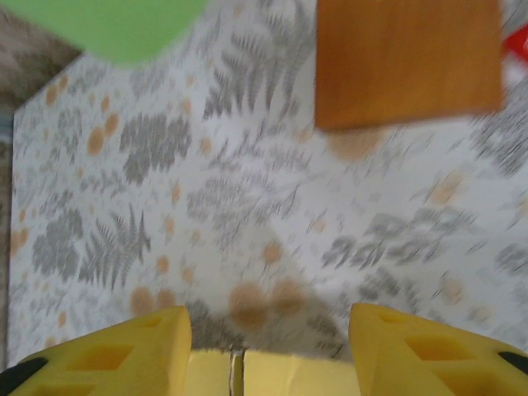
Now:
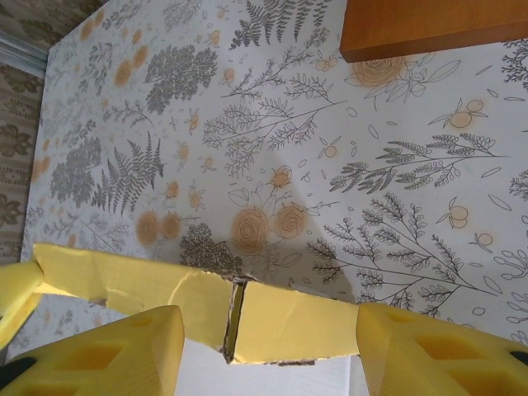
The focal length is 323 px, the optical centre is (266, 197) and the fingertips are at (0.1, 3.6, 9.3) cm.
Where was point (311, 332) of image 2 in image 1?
out of view
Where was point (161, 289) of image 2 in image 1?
out of view
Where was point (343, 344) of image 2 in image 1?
out of view
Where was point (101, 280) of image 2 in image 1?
out of view
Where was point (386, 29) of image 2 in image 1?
[359, 106]
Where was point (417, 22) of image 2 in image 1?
[386, 103]
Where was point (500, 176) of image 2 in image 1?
[485, 251]
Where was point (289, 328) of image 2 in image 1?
out of view
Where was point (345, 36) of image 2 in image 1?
[318, 109]
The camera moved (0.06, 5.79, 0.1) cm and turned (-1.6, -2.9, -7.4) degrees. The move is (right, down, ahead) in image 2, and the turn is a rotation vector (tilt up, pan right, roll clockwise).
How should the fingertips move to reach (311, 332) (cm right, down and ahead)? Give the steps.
Match in image 1: out of view, so can't triangulate
Estimated depth ~ 12.7 cm
Right of the camera = (x - centre x) * depth / focal length = (311 - 266) * 12.7 / 323 = 1.8 cm
Down from the camera = (y - centre y) * depth / focal length = (332 - 197) * 12.7 / 323 = 5.3 cm
Offset = (right, down, depth) - fingertips = (1.8, 5.3, 12.7) - (0.1, 3.6, 9.3) = (1.7, 1.7, 3.4) cm
Would the fingertips close on that exact spot? no
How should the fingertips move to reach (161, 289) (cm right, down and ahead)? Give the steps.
Match in image 1: out of view, so can't triangulate
Estimated depth ~ 14.4 cm
Right of the camera = (x - centre x) * depth / focal length = (161 - 266) * 14.4 / 323 = -4.7 cm
Down from the camera = (y - centre y) * depth / focal length = (289 - 197) * 14.4 / 323 = 4.1 cm
Offset = (right, down, depth) - fingertips = (-4.7, 4.1, 14.4) - (0.1, 3.6, 9.3) = (-4.8, 0.5, 5.1) cm
Would the fingertips close on that exact spot? no
